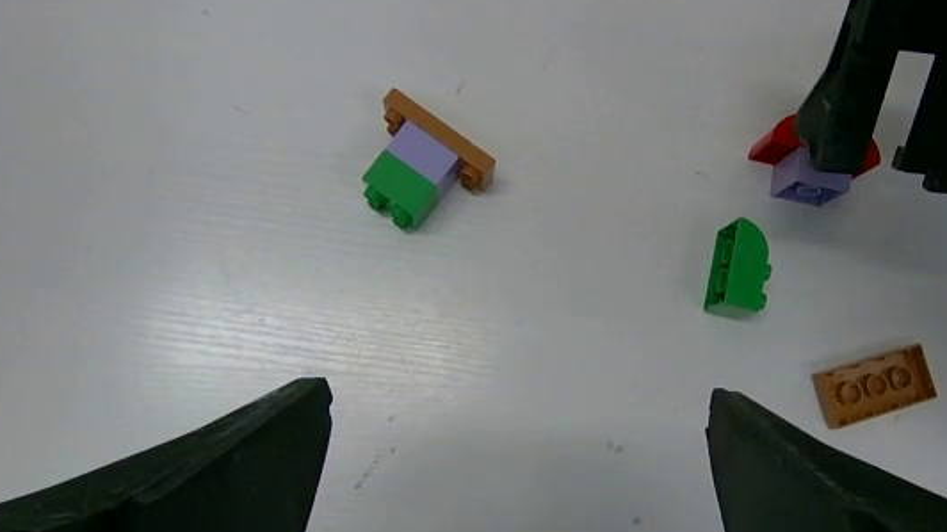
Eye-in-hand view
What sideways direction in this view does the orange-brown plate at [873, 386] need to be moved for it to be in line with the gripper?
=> left
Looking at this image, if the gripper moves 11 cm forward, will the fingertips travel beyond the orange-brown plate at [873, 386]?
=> no
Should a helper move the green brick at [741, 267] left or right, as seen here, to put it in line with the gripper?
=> left
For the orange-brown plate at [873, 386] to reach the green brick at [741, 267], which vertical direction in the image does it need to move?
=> up
